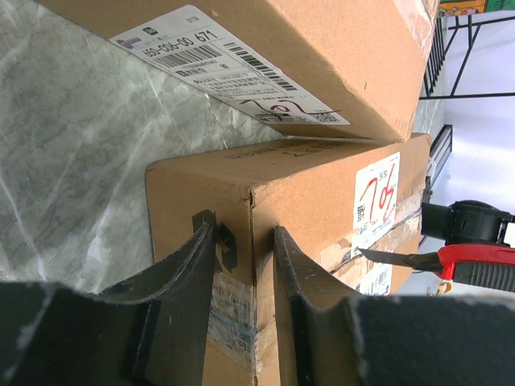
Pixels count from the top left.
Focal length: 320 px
1. Relative to my fingertips, how far to the side is the box at pixel (322, 185)?
Something like 4.1 cm right.
2. Fingertips to the knife at pixel (475, 261): how far?
Something like 13.6 cm.
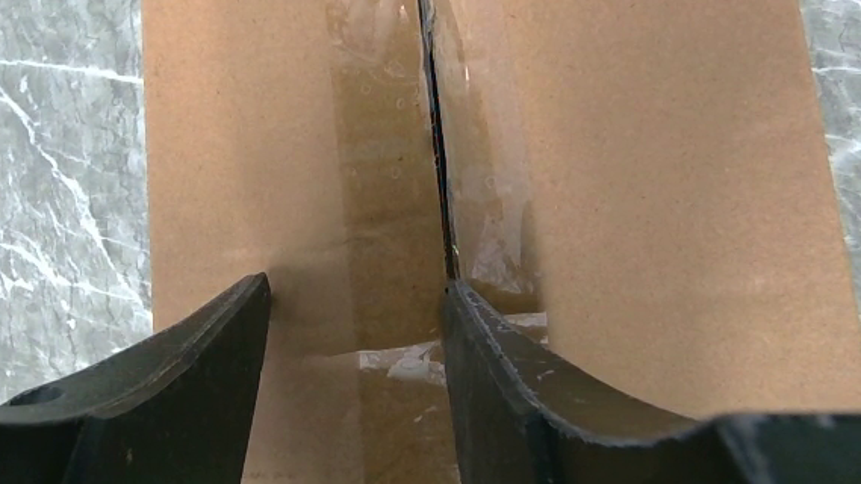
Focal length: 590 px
3. Relative to my fingertips, how far to the side is the express box at pixel (622, 159)?
Something like 6.0 cm right.
